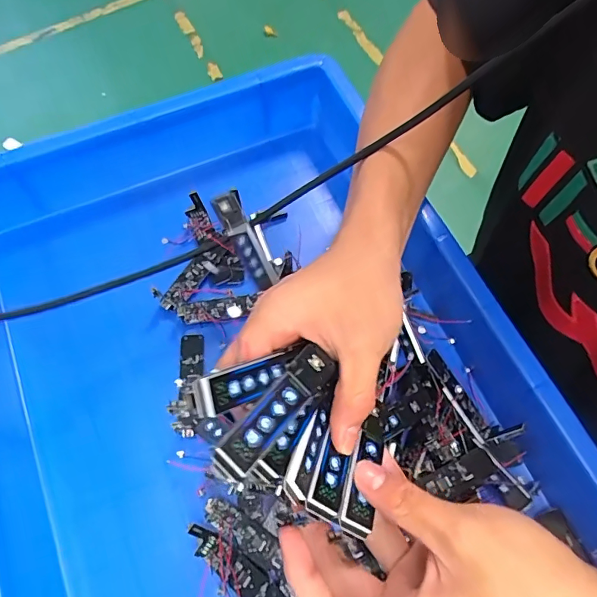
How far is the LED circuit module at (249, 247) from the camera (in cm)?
33.9
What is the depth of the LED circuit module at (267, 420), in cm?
21.5
